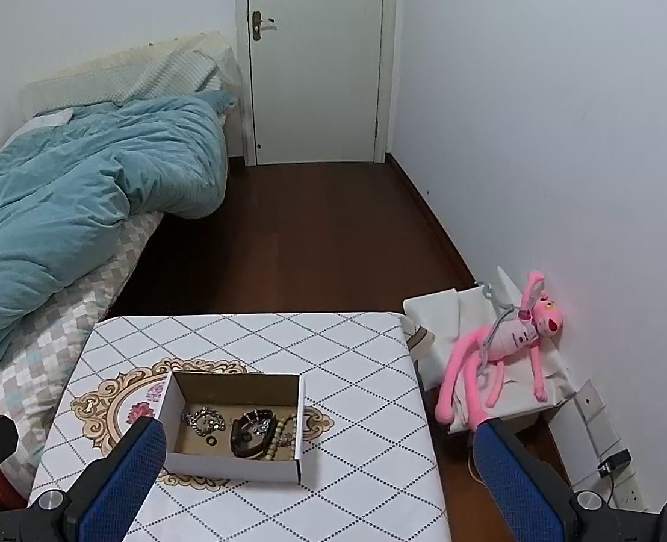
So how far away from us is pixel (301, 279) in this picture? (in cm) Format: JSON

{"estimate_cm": 143.4}

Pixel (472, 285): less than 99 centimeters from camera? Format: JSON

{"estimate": false}

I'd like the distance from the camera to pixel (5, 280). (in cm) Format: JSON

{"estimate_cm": 45.6}

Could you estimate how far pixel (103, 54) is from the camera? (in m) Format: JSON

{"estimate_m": 1.706}

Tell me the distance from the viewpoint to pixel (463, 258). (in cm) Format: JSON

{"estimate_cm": 142.0}

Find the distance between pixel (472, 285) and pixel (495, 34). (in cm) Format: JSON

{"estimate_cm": 91.8}

